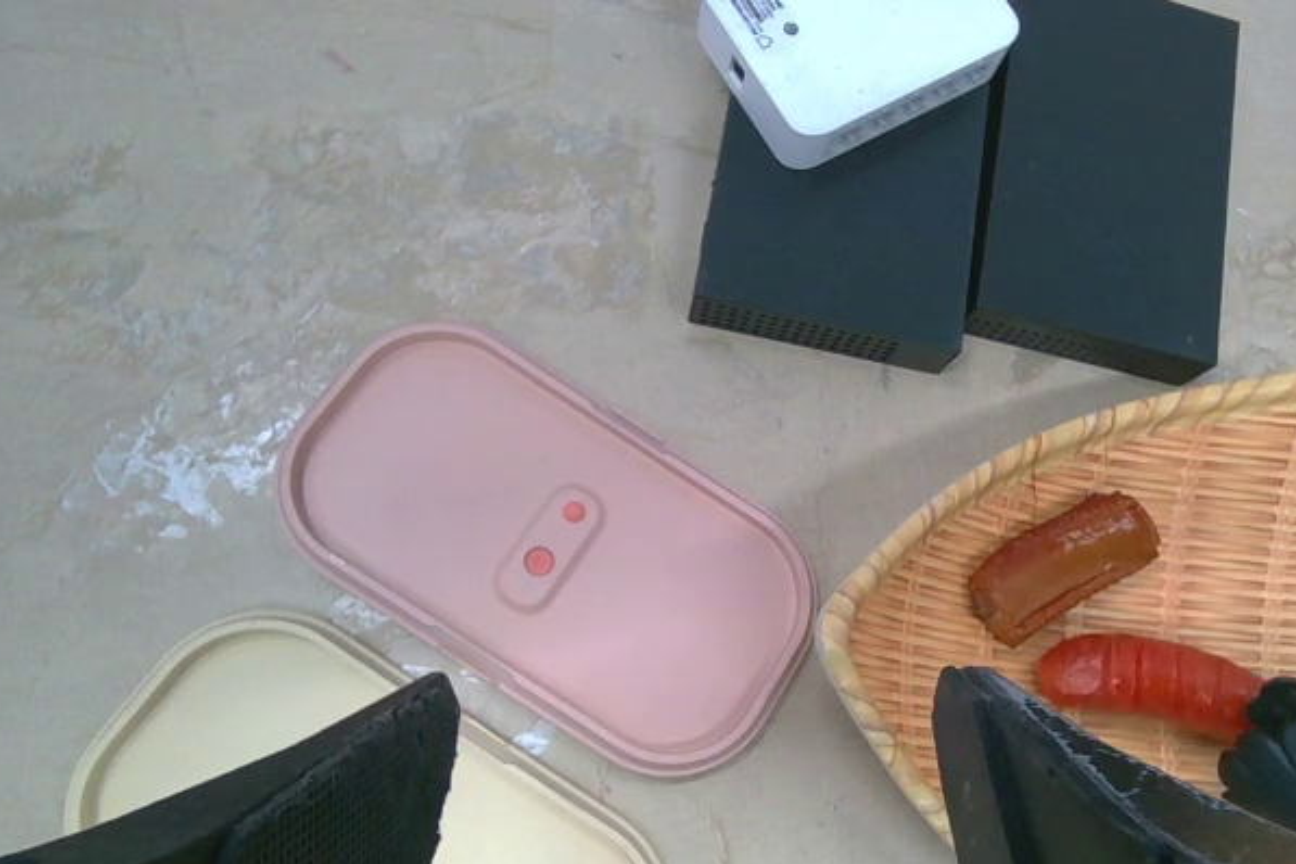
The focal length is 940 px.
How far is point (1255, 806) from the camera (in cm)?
29.2
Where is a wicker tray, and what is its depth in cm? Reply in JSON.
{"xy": [1216, 450], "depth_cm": 35.0}
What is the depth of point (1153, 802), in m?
0.091
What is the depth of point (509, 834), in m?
0.306
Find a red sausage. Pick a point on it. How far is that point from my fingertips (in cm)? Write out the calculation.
Where the fingertips would meet: pixel (711, 682), depth: about 14.8 cm
Red sausage: pixel (1108, 671), depth: about 32.0 cm
Ahead = object depth - fingertip depth = 32.0 - 14.8 = 17.2 cm
Right of the fingertips: about 12.7 cm
Down from the fingertips: about 2.5 cm
Distance = sqrt(ahead^2 + right^2 + down^2) = sqrt(17.2^2 + 12.7^2 + 2.5^2) = 21.5 cm
